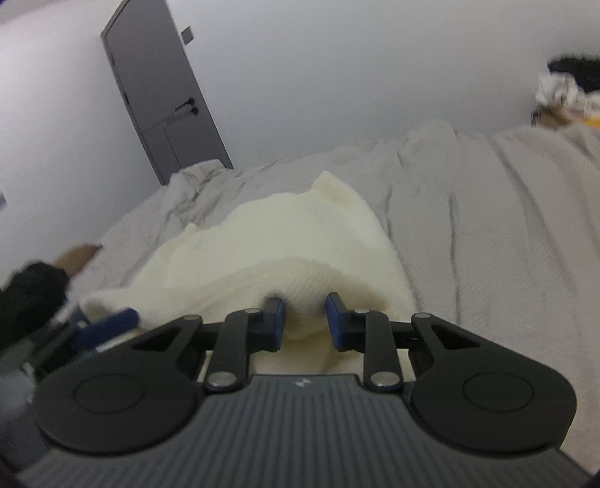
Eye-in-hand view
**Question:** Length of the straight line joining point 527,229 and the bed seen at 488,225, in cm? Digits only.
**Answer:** 5.7

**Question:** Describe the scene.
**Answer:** A black gripper with two blue-tipped fingers is held over a cream cloth lying on a large surface covered in pale grey fabric. Behind it are a plain light wall and a grey door. Some dark and white items are partly visible at the right edge, and dark objects are at the left.

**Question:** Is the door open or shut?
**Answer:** Shut.

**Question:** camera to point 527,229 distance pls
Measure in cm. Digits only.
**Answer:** 26.9

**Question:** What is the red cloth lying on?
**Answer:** The cloth is cream; it's on pale grey fabric.

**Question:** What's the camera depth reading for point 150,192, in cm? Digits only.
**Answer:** 190.0

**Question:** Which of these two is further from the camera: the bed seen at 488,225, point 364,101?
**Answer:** point 364,101

